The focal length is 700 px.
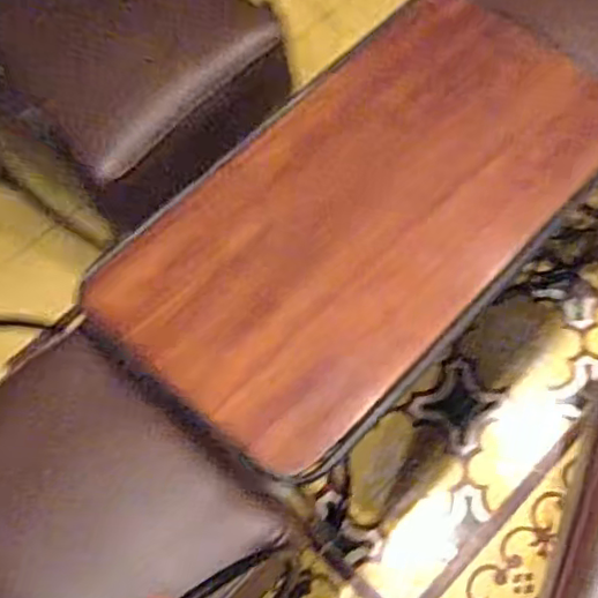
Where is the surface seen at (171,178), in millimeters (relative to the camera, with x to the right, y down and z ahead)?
(-233, -223, 1486)

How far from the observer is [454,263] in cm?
105.3

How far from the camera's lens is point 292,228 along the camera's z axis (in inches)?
45.23

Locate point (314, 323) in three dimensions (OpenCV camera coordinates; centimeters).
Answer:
(2.8, 3.9, 105.9)

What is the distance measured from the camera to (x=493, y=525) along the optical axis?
1308 mm

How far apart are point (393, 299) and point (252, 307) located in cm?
21.0

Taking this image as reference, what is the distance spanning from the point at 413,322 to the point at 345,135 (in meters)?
0.370

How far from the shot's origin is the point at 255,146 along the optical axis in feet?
4.076

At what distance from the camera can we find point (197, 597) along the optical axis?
2.599 feet

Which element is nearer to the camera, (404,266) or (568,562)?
(568,562)

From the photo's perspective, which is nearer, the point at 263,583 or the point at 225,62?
the point at 263,583

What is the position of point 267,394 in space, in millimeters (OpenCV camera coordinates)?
(-41, 139, 1016)

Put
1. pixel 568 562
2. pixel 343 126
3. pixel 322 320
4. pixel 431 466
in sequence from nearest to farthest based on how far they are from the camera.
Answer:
1. pixel 568 562
2. pixel 322 320
3. pixel 343 126
4. pixel 431 466

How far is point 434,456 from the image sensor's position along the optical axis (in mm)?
1401

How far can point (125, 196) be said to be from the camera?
1.450m

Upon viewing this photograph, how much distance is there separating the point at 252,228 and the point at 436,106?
378 millimetres

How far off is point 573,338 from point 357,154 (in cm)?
66.3

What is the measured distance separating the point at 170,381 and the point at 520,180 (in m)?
0.626

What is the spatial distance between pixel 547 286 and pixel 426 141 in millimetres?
514

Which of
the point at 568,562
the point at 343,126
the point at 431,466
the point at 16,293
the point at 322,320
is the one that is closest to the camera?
the point at 568,562

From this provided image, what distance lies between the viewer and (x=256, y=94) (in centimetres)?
152.8

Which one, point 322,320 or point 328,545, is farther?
point 328,545

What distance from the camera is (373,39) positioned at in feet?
4.292
